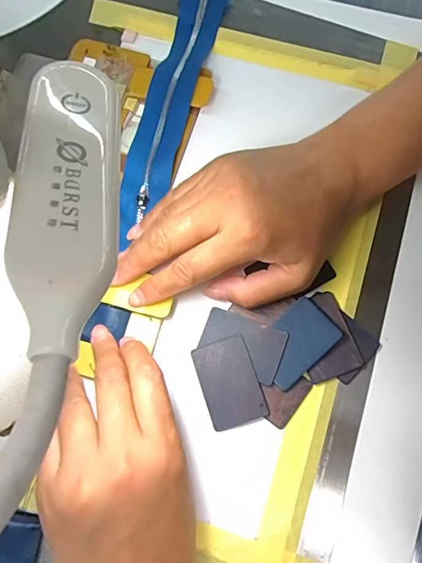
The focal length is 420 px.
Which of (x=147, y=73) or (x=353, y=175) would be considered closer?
(x=353, y=175)

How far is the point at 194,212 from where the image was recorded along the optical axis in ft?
0.767

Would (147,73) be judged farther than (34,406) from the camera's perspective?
Yes

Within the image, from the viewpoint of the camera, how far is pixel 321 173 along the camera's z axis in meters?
0.250

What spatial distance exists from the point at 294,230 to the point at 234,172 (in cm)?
4.7

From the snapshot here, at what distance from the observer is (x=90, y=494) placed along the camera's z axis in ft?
0.609

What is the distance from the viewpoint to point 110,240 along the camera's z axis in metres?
0.121

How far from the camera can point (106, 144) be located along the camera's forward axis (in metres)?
0.138

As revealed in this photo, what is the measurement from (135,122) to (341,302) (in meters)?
0.196

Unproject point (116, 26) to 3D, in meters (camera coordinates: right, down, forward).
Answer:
(-0.075, -0.203, 0.335)

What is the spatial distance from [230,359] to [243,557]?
11.1 cm

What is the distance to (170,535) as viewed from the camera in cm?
20.4

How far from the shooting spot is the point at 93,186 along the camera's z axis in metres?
0.125

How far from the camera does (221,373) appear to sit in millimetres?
263

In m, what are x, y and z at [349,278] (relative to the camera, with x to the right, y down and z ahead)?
(0.092, -0.002, 0.279)

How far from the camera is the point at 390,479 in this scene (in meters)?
0.246

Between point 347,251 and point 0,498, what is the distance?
0.255 metres

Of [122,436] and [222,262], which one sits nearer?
[122,436]

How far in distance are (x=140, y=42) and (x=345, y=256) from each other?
23.0 cm

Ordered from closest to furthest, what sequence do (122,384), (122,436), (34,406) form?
(34,406) < (122,436) < (122,384)

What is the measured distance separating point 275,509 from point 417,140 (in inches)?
9.18

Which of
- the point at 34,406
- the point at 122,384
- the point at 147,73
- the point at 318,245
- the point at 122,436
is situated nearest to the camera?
the point at 34,406

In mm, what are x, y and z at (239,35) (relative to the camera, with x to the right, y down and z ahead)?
(22, -191, 327)
